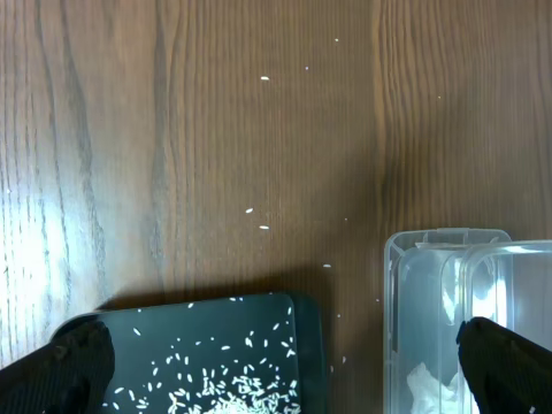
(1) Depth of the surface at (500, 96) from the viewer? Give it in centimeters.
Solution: approximately 38.1 centimeters
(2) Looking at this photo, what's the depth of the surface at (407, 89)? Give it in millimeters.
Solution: approximately 354 millimeters
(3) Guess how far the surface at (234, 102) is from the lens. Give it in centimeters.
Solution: approximately 31.2 centimeters
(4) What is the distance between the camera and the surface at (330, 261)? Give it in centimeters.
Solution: approximately 33.2 centimeters
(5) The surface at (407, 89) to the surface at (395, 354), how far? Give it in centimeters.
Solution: approximately 24.9 centimeters
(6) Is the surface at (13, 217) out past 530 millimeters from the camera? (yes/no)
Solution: no
